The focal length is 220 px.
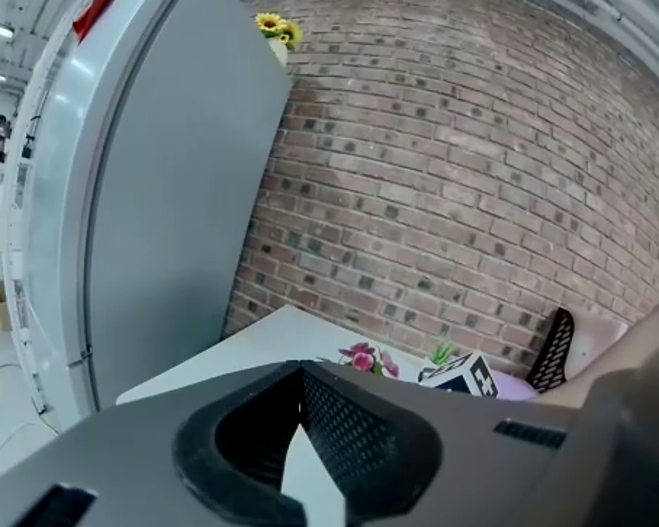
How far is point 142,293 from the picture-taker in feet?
1.20

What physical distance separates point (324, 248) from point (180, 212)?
17.80 inches

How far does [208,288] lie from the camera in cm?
59.5

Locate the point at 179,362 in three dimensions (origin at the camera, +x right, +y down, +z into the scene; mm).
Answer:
(-451, 315, 550)

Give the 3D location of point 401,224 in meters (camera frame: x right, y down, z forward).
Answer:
(0.227, -0.121, 0.676)

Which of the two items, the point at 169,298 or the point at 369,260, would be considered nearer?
the point at 169,298

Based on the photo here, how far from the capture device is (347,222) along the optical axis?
0.71 m

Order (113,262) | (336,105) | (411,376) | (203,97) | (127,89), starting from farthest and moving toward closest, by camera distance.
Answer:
1. (336,105)
2. (411,376)
3. (203,97)
4. (113,262)
5. (127,89)

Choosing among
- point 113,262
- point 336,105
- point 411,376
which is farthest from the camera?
point 336,105

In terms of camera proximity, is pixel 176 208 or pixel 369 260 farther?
pixel 369 260

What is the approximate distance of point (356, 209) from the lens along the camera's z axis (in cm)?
69.9

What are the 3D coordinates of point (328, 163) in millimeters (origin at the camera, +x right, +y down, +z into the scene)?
(3, -339, 700)

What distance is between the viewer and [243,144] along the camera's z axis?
1.703 ft

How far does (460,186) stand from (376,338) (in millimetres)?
560

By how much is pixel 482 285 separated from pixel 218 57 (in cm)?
93.7

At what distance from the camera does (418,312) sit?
691 millimetres

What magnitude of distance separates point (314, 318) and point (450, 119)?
2.656 feet

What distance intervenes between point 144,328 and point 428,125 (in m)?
1.00

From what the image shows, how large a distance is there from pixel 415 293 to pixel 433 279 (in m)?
0.07

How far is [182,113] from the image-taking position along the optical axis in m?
0.31

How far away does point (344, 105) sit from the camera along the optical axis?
2.193 feet

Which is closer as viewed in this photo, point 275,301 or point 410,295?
point 410,295

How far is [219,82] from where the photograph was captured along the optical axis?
353 millimetres
